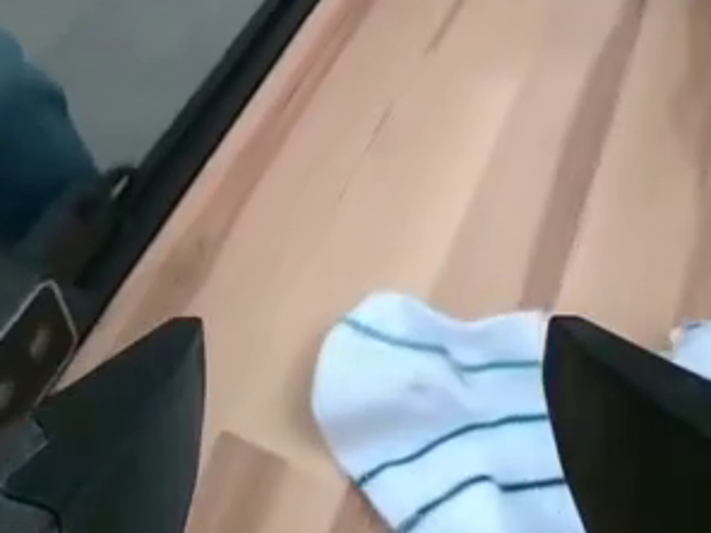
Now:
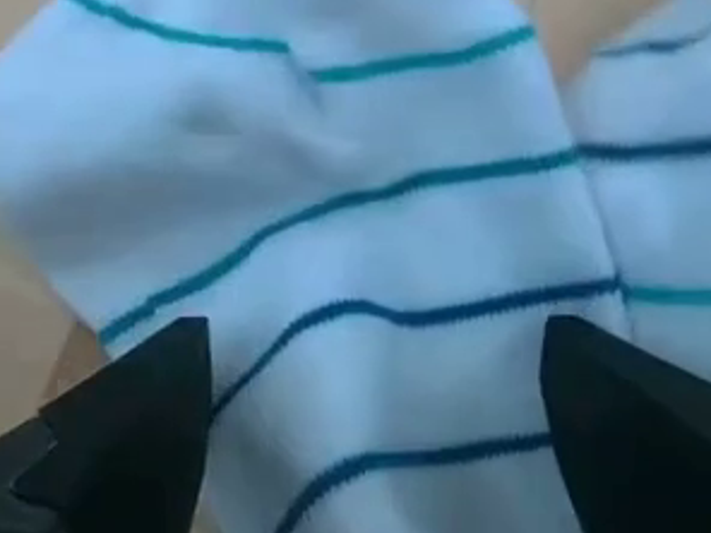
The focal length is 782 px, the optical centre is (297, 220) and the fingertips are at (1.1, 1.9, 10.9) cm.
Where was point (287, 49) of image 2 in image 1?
[446, 352]
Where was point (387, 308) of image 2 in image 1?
[497, 481]
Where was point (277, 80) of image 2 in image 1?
[442, 367]
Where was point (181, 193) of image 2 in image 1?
[399, 416]
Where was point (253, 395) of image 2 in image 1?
[434, 518]
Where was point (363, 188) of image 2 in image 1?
[484, 421]
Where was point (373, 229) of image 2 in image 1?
[489, 441]
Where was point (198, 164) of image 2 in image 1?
[407, 404]
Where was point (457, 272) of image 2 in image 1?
[529, 465]
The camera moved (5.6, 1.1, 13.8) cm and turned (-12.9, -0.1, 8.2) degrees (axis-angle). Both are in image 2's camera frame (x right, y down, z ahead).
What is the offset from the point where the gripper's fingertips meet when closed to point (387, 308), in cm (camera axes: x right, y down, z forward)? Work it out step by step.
Match in image 1: (497, 481)
Lens distortion: small
Corrected for the turn = (497, 481) rotated by (12.9, 0.1, -8.2) degrees = (511, 267)
Parallax in x = 511 - 387 = 124 px
Pixels from centre = 511 - 297 = 214 px
Depth = (focal length × move right - pixels from centre × move ahead) / parallax = (782 × 5.6 - 214 × 13.8) / 124 = (4379.2 - 2953.2) / 124 = 1426 / 124 = 11.5 cm
Right of the camera = (x - centre x) × depth / focal length = (387 - 297) × 11.5 / 782 = 1.3 cm
Down from the camera = (y - centre y) × depth / focal length = (308 - 220) × 11.5 / 782 = 1.3 cm
Offset = (right, down, depth) - fingertips = (1.3, 1.3, 11.5) - (1.1, 1.9, 10.9) = (0.2, -0.6, 0.6) cm
Between the fingers? maybe
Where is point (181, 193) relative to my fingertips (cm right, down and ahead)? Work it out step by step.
Match in image 1: (399, 416)
Lens distortion: small
Corrected for the turn = (399, 416) rotated by (12.9, 0.1, -8.2) degrees = (411, 221)
Parallax in x = 411 - 181 = 230 px
Pixels from centre = 411 - 297 = 114 px
Depth = (focal length × move right - pixels from centre × move ahead) / parallax = (782 × 5.6 - 114 × 13.8) / 230 = (4379.2 - 1573.2) / 230 = 2806 / 230 = 12.2 cm
Right of the camera = (x - centre x) × depth / focal length = (181 - 297) × 12.2 / 782 = -1.8 cm
Down from the camera = (y - centre y) × depth / focal length = (193 - 220) × 12.2 / 782 = -0.4 cm
Offset = (right, down, depth) - fingertips = (-1.8, -0.4, 12.2) - (1.1, 1.9, 10.9) = (-2.9, -2.3, 1.3) cm
Between the fingers? no
